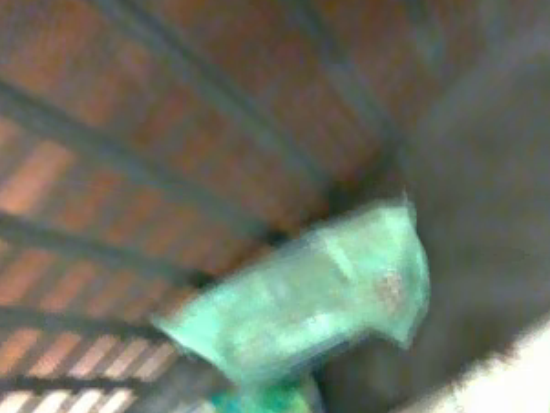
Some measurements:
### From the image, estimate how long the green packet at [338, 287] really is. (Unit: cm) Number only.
12.2

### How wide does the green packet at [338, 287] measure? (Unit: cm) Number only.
5.5

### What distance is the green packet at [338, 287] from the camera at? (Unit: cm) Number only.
25.4

